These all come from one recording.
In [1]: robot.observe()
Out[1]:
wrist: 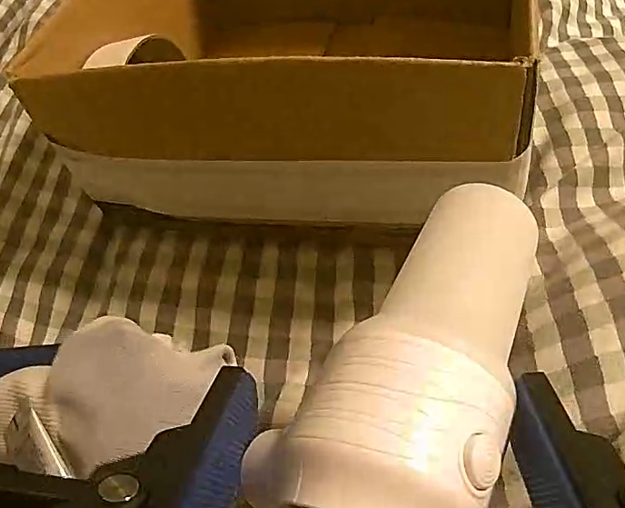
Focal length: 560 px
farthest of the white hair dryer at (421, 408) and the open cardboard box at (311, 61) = the open cardboard box
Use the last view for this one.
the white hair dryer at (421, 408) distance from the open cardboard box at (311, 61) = 4.8 inches
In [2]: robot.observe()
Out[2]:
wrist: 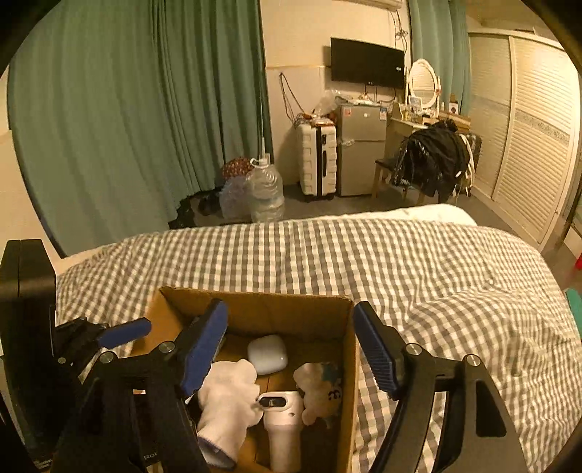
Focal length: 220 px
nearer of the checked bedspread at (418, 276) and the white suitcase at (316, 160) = the checked bedspread
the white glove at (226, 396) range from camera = 7.2 inches
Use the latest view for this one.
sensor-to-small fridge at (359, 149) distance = 65.1 inches
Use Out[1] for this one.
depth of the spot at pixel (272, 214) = 9.8 inches
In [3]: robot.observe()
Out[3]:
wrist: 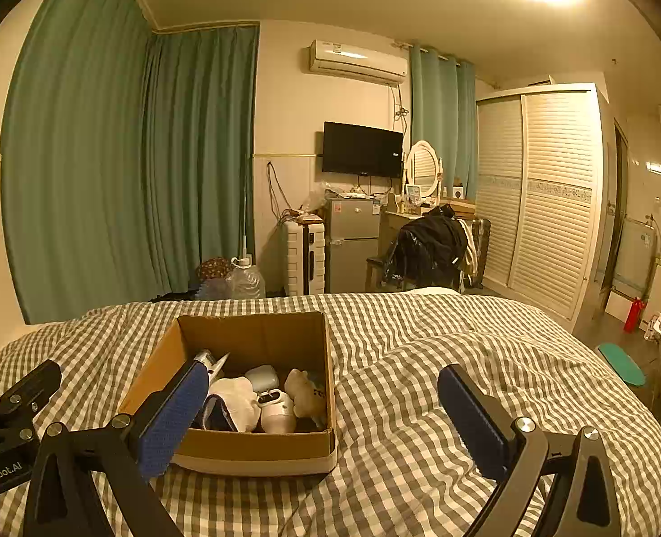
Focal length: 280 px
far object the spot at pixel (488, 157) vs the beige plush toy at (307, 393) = the spot at pixel (488, 157)
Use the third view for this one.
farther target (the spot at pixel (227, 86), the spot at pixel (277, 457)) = the spot at pixel (227, 86)
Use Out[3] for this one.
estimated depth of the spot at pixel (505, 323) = 22.4 inches
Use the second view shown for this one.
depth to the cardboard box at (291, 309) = 8.4 inches
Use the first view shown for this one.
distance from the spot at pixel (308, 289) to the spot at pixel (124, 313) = 3.5 inches
